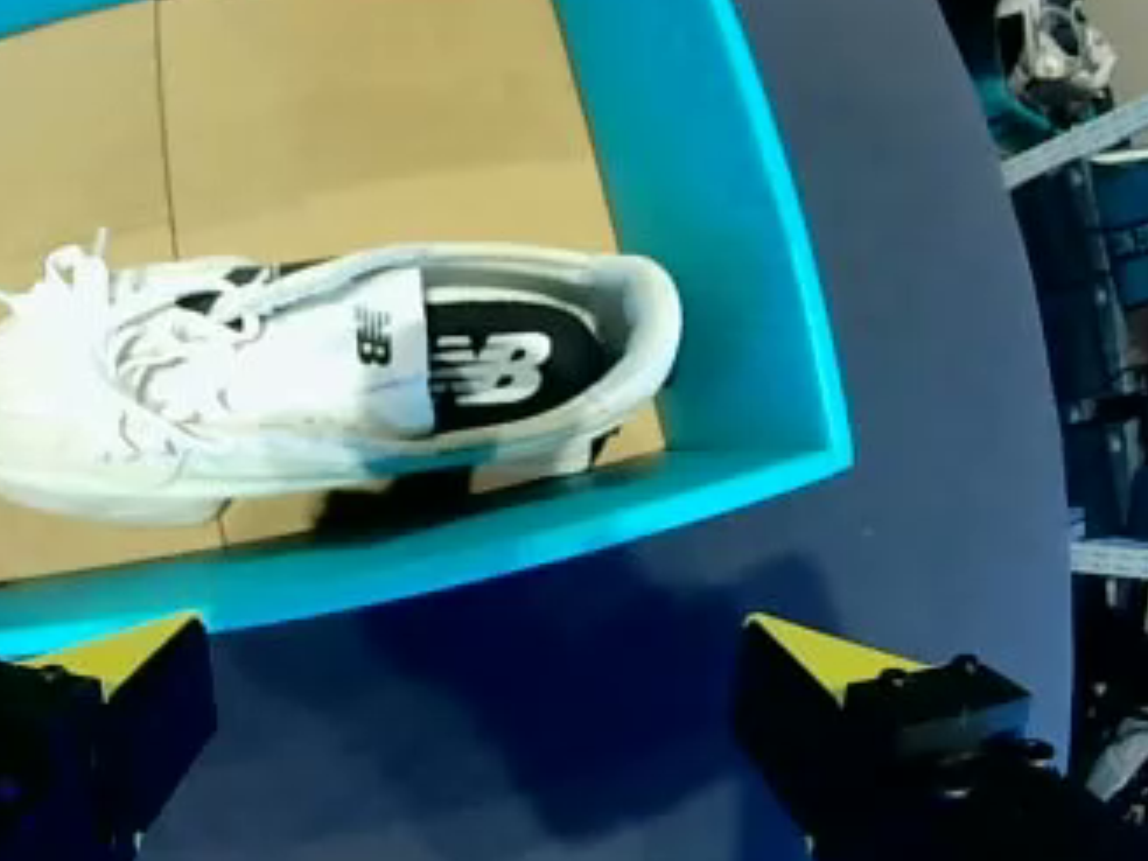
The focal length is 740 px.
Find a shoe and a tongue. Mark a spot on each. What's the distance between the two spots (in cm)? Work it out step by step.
Shoe: pixel (159, 393), depth ≈ 23.4 cm
Tongue: pixel (344, 358), depth ≈ 22.7 cm
Gap across the image ≈ 6.8 cm
Depth gap = 23.4 - 22.7 = 0.7 cm
Total distance = √(gap across the image² + depth gap²) = √(6.8² + 0.7²) = 6.8 cm
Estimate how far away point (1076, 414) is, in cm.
104.9
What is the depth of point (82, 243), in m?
0.314
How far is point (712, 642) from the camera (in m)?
0.343
